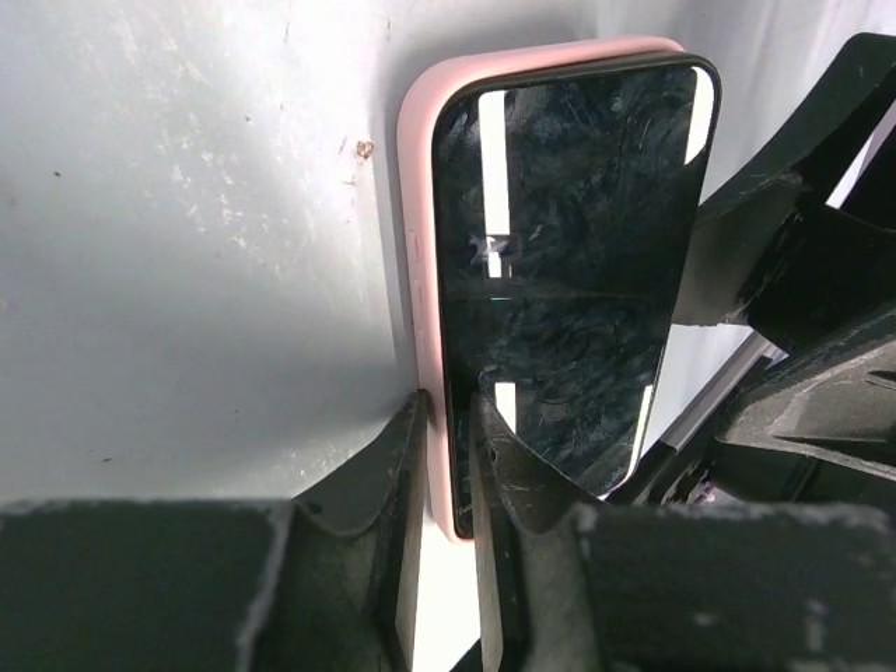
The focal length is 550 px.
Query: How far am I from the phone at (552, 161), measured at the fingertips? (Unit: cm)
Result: Something like 6.9 centimeters.
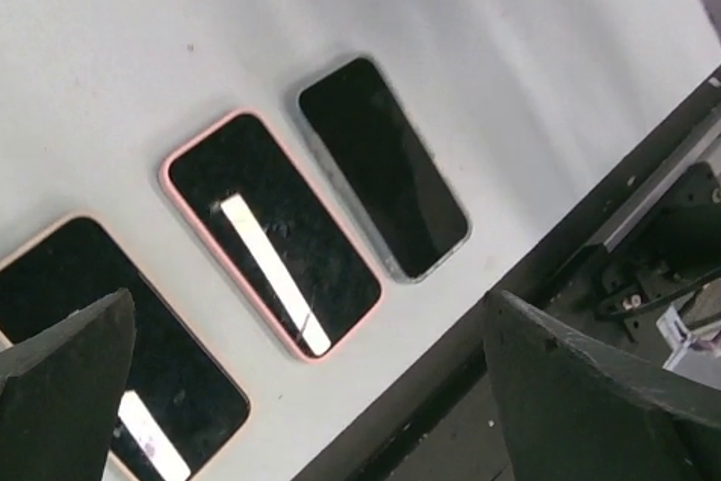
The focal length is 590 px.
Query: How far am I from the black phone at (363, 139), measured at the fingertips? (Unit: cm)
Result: Something like 25.2 centimeters.
